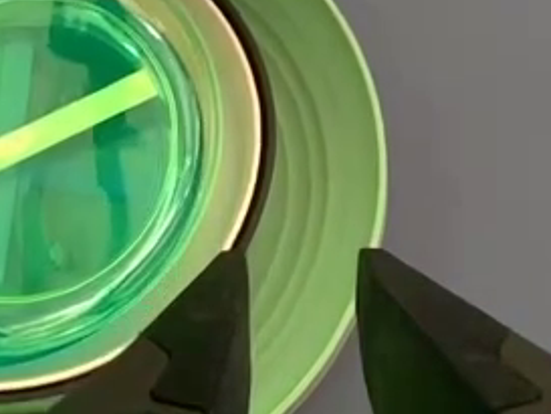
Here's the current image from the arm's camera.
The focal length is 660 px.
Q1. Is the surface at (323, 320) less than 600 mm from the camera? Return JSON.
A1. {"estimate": true}

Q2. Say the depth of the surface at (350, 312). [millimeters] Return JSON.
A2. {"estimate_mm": 241}

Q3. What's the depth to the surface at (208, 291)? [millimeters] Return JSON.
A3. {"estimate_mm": 86}

